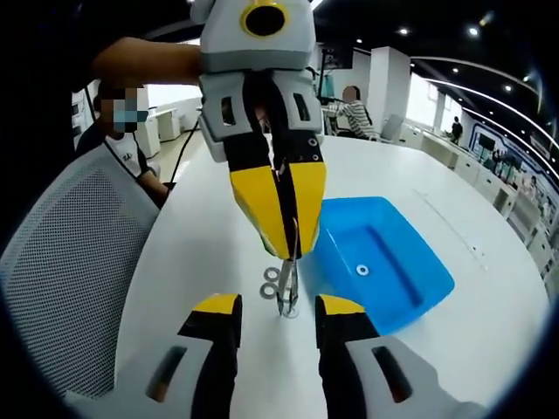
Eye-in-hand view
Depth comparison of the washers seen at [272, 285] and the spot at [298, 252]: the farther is the washers seen at [272, 285].
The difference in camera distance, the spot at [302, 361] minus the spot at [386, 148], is -22.7 in.
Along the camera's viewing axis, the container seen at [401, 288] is 6.9 in out.
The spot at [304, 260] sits 8.4 in from the camera.
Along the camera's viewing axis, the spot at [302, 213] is 3.5 in out.
